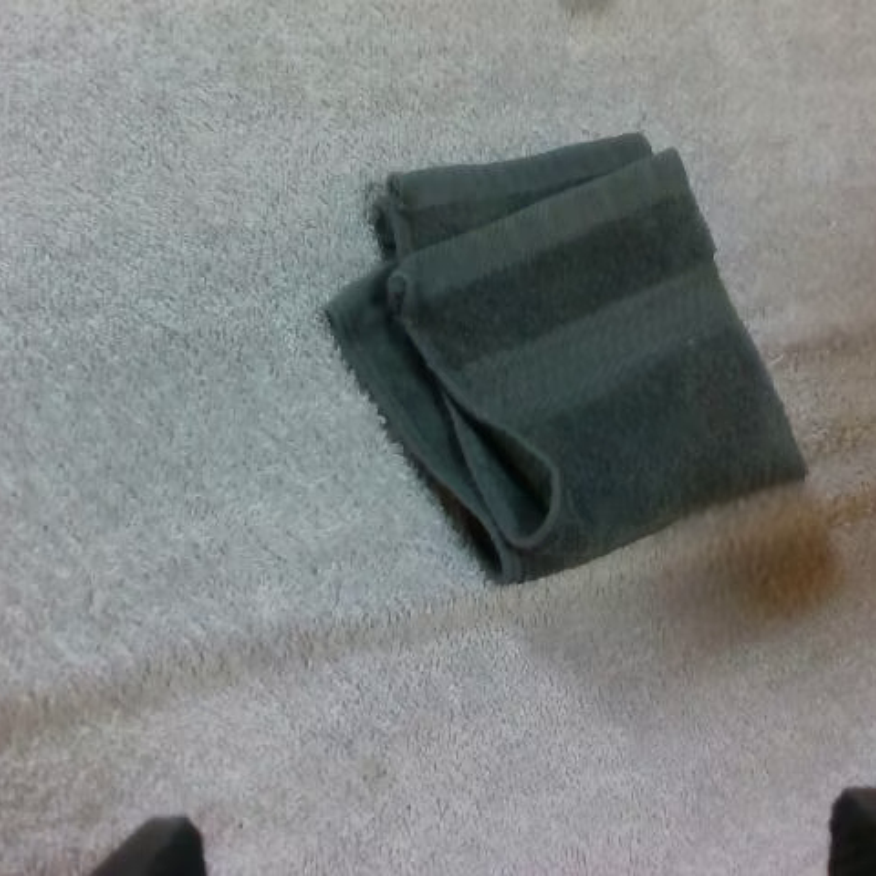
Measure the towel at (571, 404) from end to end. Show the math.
Actual size: about 14.6 cm
Edge pixels: (476, 166), (627, 543)
Apparent size = sqrt((627 - 476)^2 + (543 - 166)^2) = 406 px
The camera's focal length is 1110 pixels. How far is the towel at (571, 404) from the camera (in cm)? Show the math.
Depth = focal length * actual size / apparent size = 1110 * 14.6 / 406 = 39.9 cm
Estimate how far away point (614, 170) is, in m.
0.42
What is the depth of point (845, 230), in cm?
50.2
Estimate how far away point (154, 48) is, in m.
0.37
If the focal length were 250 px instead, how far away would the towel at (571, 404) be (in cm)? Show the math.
Depth = focal length * actual size / apparent size = 250 * 14.6 / 406 = 9.0 cm
